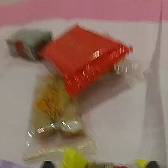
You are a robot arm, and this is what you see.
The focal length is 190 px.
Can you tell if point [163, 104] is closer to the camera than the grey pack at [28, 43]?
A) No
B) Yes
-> B) Yes
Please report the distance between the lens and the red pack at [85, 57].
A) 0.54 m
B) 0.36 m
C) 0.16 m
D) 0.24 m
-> C) 0.16 m
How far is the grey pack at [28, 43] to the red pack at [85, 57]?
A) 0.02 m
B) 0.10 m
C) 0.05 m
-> B) 0.10 m
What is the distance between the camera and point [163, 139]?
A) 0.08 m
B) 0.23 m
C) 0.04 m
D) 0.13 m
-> D) 0.13 m
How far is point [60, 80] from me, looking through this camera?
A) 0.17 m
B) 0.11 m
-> A) 0.17 m
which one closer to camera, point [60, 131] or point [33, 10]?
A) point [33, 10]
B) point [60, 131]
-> B) point [60, 131]
